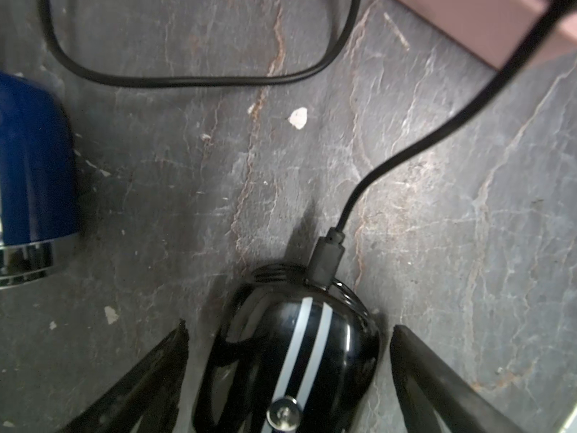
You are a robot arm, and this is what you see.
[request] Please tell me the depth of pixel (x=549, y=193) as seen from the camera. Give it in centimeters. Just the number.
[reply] 9.2
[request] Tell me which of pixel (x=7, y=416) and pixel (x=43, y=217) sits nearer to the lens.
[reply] pixel (x=43, y=217)
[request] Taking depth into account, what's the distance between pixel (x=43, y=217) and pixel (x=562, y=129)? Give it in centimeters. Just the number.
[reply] 18.6
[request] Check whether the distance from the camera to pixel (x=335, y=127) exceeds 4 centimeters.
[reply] yes
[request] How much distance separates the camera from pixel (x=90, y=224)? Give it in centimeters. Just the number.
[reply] 9.9
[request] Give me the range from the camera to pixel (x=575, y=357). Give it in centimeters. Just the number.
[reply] 10.2
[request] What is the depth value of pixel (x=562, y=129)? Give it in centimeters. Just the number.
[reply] 8.8
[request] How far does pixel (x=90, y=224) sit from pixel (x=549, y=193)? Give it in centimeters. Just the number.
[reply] 18.2
